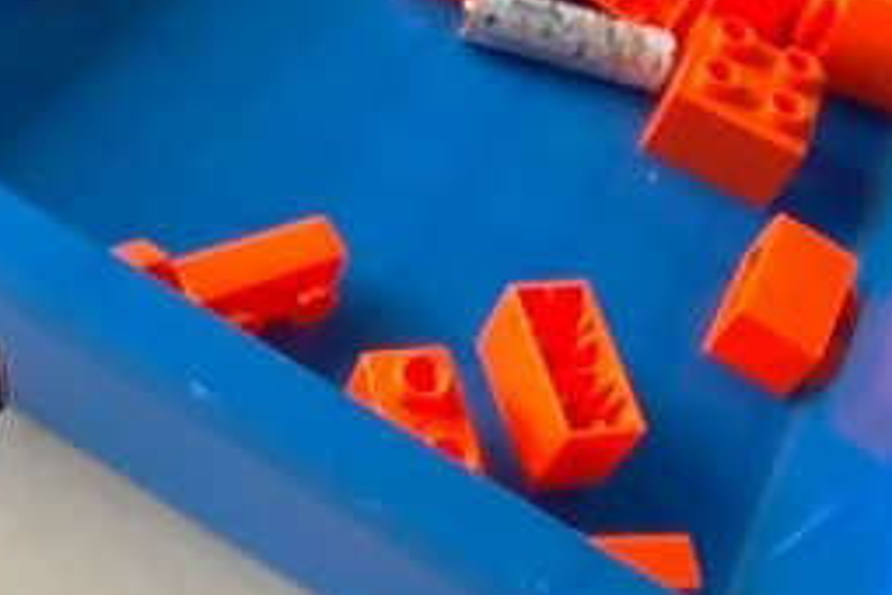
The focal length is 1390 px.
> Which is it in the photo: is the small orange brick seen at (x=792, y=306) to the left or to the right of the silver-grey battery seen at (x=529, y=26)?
right
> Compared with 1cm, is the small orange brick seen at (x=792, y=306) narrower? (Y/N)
N
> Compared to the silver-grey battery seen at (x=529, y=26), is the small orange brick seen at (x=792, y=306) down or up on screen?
down
